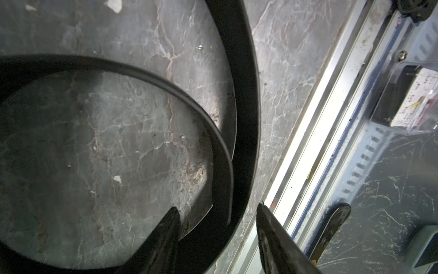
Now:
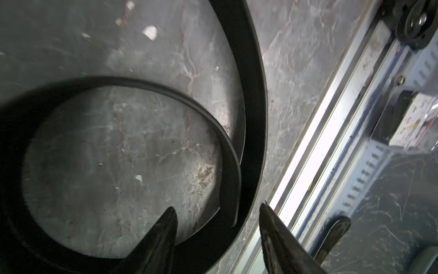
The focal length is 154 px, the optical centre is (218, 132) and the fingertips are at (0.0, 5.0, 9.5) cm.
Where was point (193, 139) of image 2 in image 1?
[178, 131]
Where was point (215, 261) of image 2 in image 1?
[213, 261]
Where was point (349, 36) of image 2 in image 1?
[348, 7]
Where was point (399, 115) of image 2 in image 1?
[402, 93]
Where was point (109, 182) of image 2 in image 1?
[83, 186]
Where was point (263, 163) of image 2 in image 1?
[258, 154]
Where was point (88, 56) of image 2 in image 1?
[36, 34]
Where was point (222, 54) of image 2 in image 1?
[205, 29]
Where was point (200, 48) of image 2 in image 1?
[178, 22]
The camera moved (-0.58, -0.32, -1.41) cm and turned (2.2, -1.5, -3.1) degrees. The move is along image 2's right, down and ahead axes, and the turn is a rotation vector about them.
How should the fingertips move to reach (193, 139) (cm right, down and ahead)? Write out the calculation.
Same point in image 1: (178, 131)
Lens distortion: small
Corrected for the turn = (178, 131) rotated by (-2.2, 1.5, 3.1) degrees = (182, 135)
Disparity in x = 182 - 193 = -11 px
Pixels from centre = 182 - 218 = -36 px
Depth = (focal length * move right - pixels from centre * move ahead) / disparity = (154 * (-0.58) - (-36) * (-1.41)) / (-11) = (-89.32 - 50.76) / (-11) = -140.08 / (-11) = 12.7 cm
Right of the camera = (x - centre x) * depth / focal length = (193 - 218) * 12.7 / 154 = -2.1 cm
Down from the camera = (y - centre y) * depth / focal length = (139 - 132) * 12.7 / 154 = 0.6 cm
Offset = (right, down, depth) - fingertips = (-2.1, 0.6, 12.7) - (0.0, 5.0, 9.5) = (-2.1, -4.4, 3.2) cm
Between the fingers? no
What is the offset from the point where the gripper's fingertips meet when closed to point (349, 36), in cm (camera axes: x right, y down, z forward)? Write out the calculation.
Same point in image 1: (348, 7)
Lens distortion: small
Corrected for the turn = (348, 7) rotated by (-2.2, 1.5, 3.1) degrees = (358, 21)
Disparity in y = 21 - 36 = -15 px
Pixels from centre = 21 - 132 = -111 px
Depth = (focal length * move down - pixels from centre * move ahead) / disparity = (154 * (-0.32) - (-111) * (-1.41)) / (-15) = (-49.28 - 156.51) / (-15) = -205.79 / (-15) = 13.7 cm
Right of the camera: about 11.8 cm
Down from the camera: about -8.0 cm
Offset = (right, down, depth) - fingertips = (11.8, -8.0, 13.7) - (0.0, 5.0, 9.5) = (11.8, -13.0, 4.2) cm
Between the fingers? no
